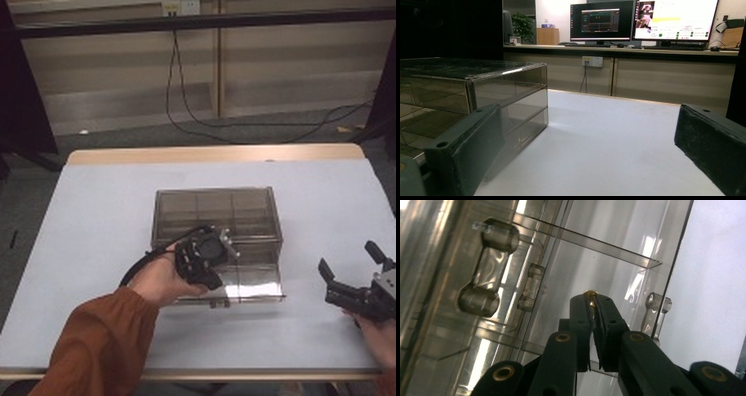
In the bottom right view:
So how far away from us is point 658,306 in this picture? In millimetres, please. 102 mm.
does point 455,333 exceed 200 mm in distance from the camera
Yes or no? No.
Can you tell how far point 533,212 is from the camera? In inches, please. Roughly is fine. 6 in.
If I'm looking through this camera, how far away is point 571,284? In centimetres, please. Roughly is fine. 15 cm.
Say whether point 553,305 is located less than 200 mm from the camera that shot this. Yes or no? Yes.
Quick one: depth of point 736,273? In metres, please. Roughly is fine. 0.15 m.
